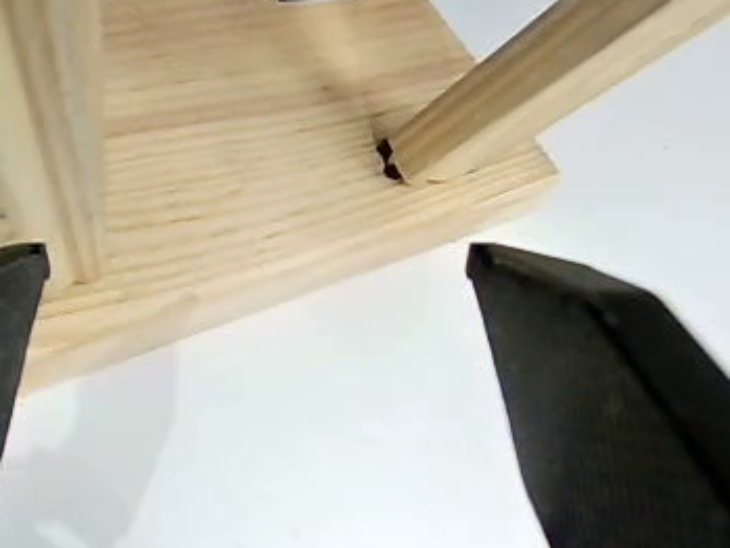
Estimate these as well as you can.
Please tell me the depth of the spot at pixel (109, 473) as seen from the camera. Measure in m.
0.160m

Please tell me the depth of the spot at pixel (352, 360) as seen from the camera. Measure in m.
0.199m

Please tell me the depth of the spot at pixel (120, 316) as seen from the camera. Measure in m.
0.158m

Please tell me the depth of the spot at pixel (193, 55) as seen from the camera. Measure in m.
0.201m

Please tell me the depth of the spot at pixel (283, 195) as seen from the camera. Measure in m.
0.190m

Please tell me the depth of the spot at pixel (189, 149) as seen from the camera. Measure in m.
0.185m

